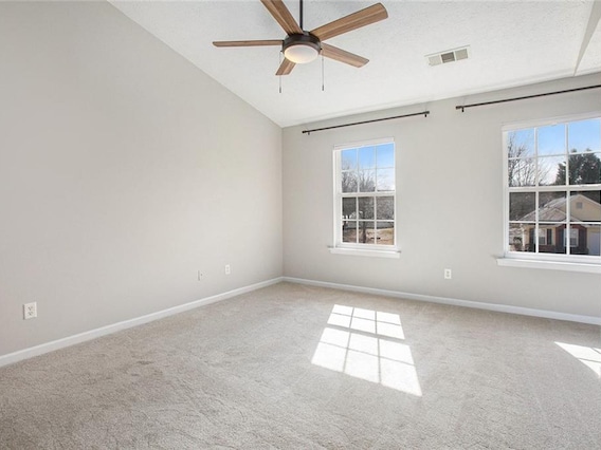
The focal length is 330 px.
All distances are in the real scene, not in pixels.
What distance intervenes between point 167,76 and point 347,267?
3308 mm

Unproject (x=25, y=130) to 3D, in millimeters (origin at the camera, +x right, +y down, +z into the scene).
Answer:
(-2173, -750, 2650)

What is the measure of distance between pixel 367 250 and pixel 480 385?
253cm

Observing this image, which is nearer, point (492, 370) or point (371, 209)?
point (492, 370)

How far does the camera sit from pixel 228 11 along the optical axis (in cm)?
308

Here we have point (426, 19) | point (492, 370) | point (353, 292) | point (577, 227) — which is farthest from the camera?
point (353, 292)

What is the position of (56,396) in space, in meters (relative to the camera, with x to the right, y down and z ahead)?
(-1.54, 1.08, 2.11)

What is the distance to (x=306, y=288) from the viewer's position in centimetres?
489

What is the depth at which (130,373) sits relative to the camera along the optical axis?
2399 mm

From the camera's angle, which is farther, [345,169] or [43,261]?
[345,169]

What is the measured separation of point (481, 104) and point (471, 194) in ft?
3.34

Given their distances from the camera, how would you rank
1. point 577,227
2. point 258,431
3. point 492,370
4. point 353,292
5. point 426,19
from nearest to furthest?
point 258,431, point 492,370, point 426,19, point 577,227, point 353,292

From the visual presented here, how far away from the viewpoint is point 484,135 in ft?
12.3

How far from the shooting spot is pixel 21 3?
2603mm

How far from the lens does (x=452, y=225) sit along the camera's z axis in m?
3.97

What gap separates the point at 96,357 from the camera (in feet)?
8.76

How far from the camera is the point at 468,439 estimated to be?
5.44 feet

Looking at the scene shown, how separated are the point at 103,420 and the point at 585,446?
2.49m

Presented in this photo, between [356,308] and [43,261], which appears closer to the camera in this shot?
[43,261]

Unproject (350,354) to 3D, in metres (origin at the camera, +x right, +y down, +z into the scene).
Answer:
(0.40, 1.04, 2.68)

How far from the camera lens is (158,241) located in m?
3.62

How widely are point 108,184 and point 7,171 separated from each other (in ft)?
2.44

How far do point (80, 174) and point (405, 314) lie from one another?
349cm
